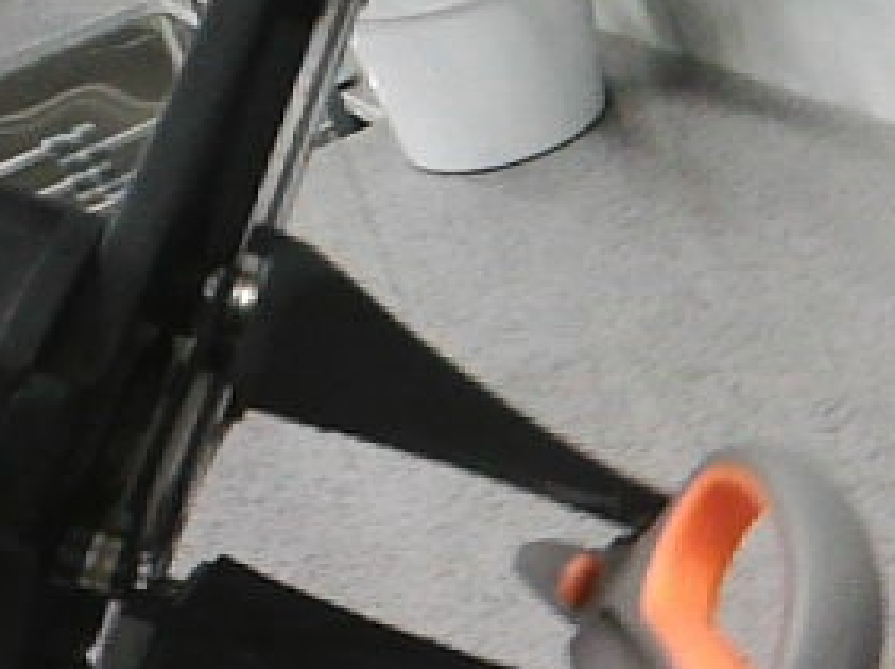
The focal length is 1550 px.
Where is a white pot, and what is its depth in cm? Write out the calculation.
Position in the image: (479, 55)
Edges: (378, 95), (593, 25)
Apparent size = sqrt((593 - 378)**2 + (95 - 25)**2) = 226 px
True size ~ 14.7 cm
Distance = focal length * true size / apparent size = 1550 * 14.7 / 226 = 100.8 cm
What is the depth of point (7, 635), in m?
0.21
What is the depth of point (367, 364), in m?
0.22
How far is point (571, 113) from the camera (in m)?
1.03
